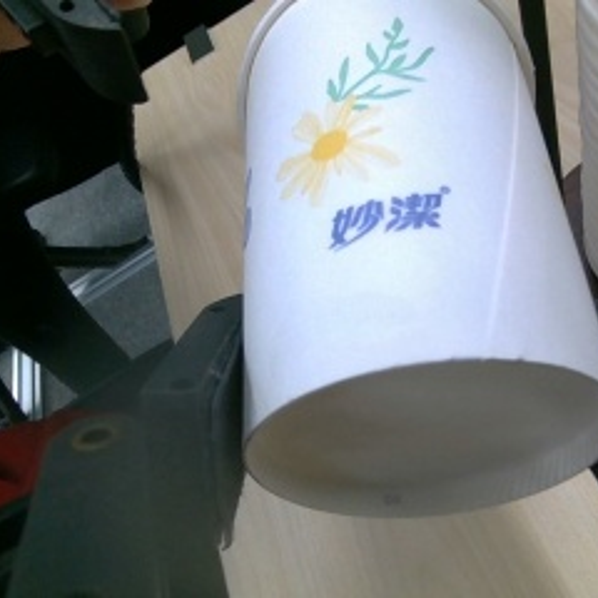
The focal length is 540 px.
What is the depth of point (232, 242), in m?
0.292
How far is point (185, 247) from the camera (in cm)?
30.4
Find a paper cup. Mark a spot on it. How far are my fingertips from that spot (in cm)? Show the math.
Where the fingertips would meet: pixel (403, 329), depth: about 11.2 cm
Paper cup: pixel (437, 404), depth: about 6.1 cm
Forward = object depth - fingertip depth = 6.1 - 11.2 = -5.1 cm
Right of the fingertips: about 0.0 cm
Down from the fingertips: about 0.5 cm
Total distance = sqrt(forward^2 + right^2 + down^2) = sqrt((-5.1)^2 + 0.0^2 + 0.5^2) = 5.1 cm
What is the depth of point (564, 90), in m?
0.262
